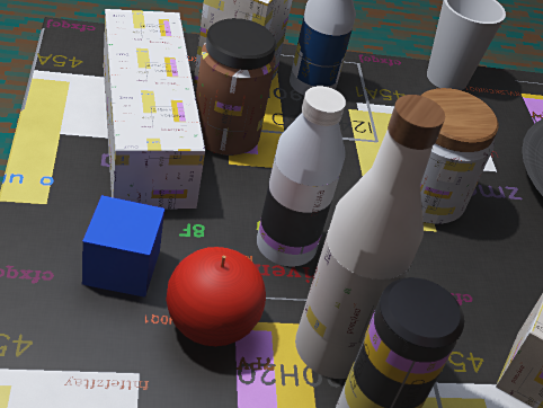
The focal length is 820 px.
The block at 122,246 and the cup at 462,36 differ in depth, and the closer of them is the block.
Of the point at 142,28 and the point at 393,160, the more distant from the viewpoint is the point at 142,28.
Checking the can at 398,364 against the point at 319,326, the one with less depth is the can at 398,364.
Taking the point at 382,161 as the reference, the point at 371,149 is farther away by 13 in.
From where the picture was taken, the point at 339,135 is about 24 in away.
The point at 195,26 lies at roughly 97 in from the camera.
